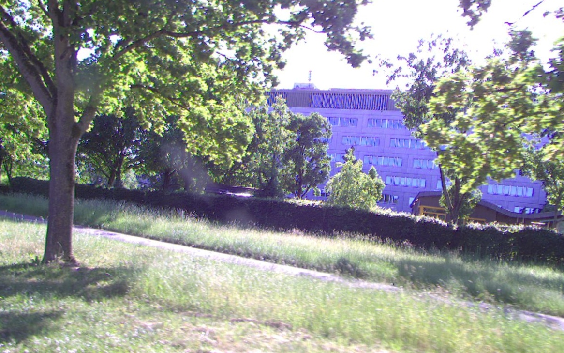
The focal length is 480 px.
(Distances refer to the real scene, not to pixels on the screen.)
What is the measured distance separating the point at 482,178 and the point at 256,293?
4513 mm

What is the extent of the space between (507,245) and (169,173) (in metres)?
32.6

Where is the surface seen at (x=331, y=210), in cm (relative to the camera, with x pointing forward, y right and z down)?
(3055, 319, 211)

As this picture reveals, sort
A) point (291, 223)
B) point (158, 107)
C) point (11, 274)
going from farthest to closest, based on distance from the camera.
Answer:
point (291, 223), point (158, 107), point (11, 274)

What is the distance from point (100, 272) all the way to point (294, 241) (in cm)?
1171

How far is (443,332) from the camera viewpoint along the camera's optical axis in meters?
5.87

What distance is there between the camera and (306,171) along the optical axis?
144ft

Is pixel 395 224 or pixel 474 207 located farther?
pixel 474 207

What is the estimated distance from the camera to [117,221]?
21514mm

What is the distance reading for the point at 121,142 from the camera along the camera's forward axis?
4178 cm

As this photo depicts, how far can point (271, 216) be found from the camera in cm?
3189

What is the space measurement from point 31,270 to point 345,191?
89.8 ft

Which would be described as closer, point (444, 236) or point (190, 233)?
point (190, 233)

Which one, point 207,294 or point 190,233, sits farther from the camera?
point 190,233

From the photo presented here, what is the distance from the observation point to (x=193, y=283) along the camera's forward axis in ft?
22.0

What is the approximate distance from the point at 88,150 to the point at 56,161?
127 ft

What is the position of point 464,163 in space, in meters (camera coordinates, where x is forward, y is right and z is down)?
(8.22, 3.15, -0.20)

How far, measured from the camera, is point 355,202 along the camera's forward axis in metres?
30.9

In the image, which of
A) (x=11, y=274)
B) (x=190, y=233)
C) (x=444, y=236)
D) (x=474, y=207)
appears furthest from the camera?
(x=474, y=207)

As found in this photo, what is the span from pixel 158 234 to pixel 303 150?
25859 mm

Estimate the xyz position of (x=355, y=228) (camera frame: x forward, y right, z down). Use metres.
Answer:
(29.91, 4.68, 3.20)

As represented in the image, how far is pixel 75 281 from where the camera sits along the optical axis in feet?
24.4

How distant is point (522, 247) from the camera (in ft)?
87.7
